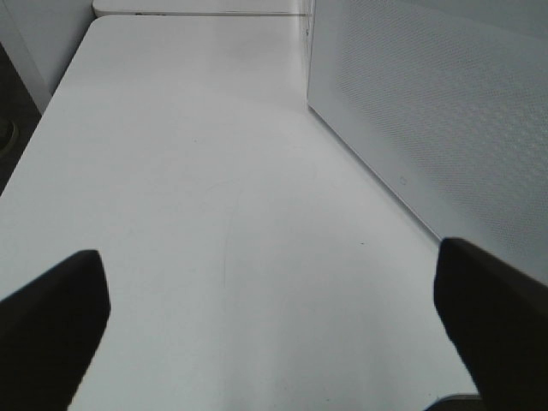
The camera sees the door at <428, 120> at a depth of 36.9 cm.
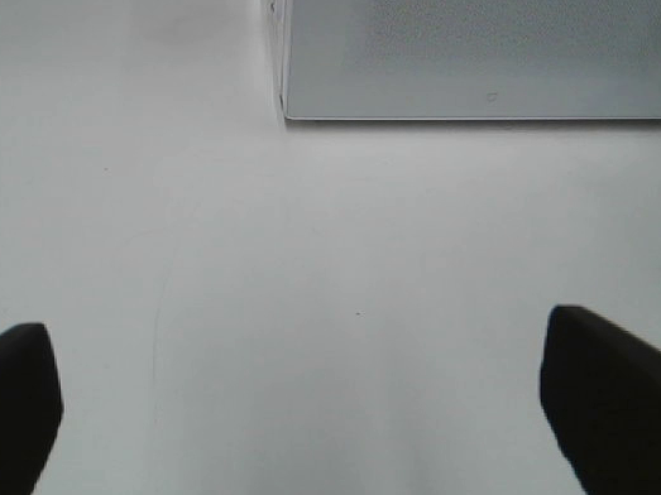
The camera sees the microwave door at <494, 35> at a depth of 48.8 cm.
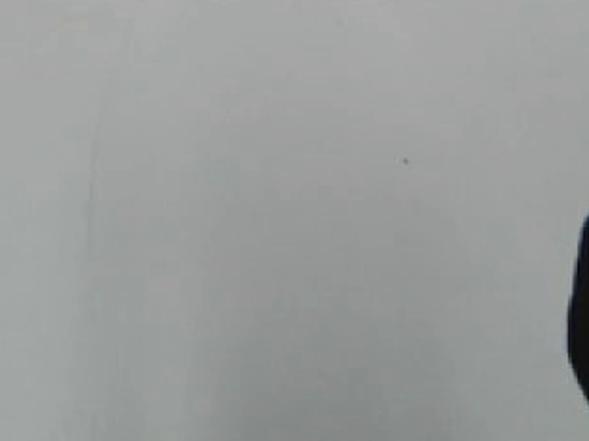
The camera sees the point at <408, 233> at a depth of 39.2 cm.
